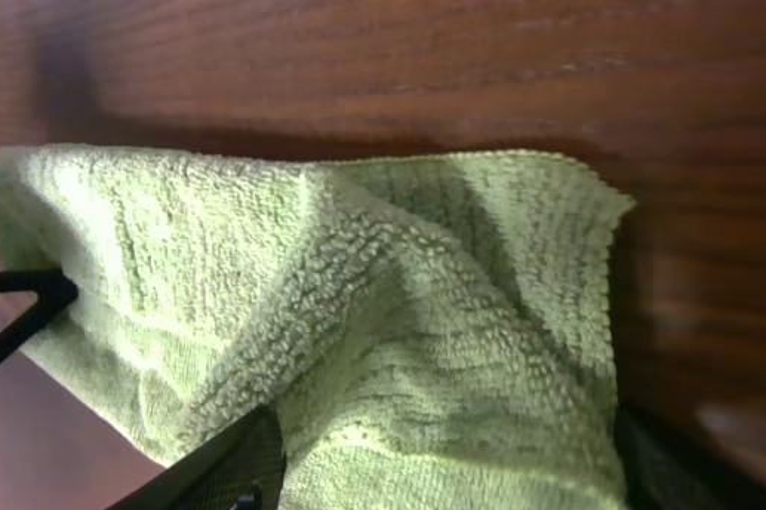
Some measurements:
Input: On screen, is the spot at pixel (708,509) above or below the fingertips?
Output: Below
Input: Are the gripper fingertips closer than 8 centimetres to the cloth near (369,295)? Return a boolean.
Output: True
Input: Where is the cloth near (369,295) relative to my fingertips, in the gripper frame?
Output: Left by 1.4 centimetres; up by 2.3 centimetres; forward by 1.7 centimetres
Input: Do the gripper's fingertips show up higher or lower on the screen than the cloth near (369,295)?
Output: Lower
